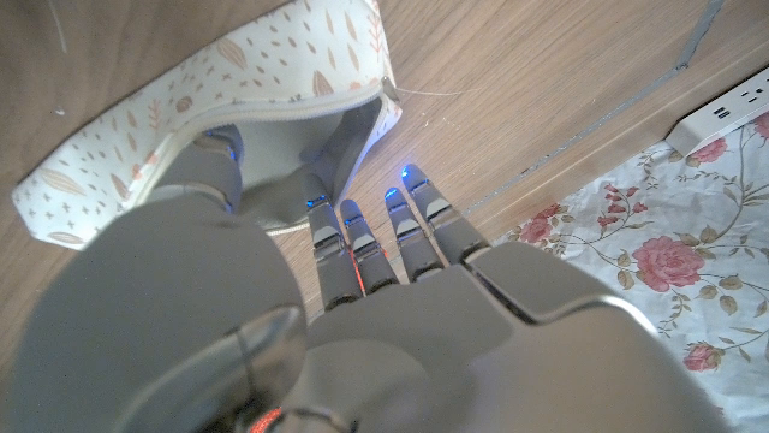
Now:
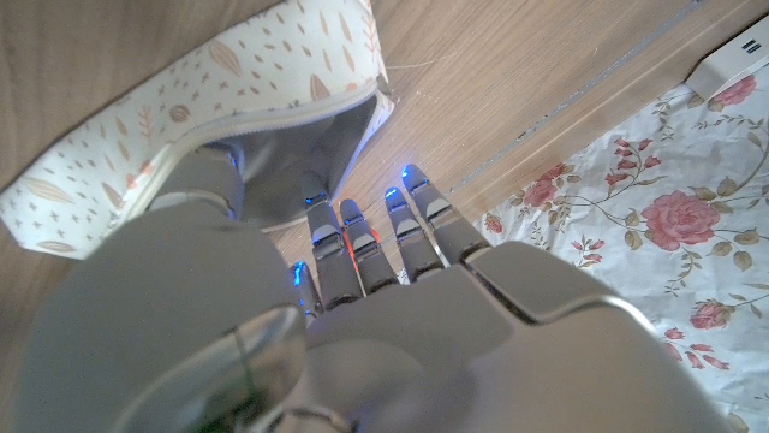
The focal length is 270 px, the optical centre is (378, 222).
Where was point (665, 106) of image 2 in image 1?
[648, 159]
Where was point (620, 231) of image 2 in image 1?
[613, 271]
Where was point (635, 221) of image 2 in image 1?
[626, 262]
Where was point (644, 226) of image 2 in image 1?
[635, 267]
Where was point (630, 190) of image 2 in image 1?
[620, 232]
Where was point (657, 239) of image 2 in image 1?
[648, 280]
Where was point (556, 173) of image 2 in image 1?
[551, 213]
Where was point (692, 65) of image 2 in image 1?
[671, 125]
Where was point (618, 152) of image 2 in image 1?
[608, 197]
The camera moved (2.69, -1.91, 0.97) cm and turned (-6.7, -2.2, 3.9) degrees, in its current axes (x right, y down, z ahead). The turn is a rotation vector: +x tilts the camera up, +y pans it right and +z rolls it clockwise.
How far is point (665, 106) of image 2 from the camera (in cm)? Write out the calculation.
Match in image 1: (648, 159)
Lens distortion: small, but non-square pixels can throw off triangulation
Depth by eye ≈ 46.0 cm
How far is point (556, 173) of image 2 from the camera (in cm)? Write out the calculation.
Match in image 1: (551, 213)
Lens distortion: small
Without the rotation = (551, 213) rotated by (6.7, 2.2, -3.9) degrees = (566, 168)
Disparity in x = 566 - 556 = 10 px
Pixels from centre = 566 - 378 = 188 px
Depth = (focal length × move right - pixels from centre × move ahead) / disparity = (270 × 2.69 - 188 × 0.97) / 10 = (726.3 - 182.36) / 10 = 543.94 / 10 = 54.4 cm
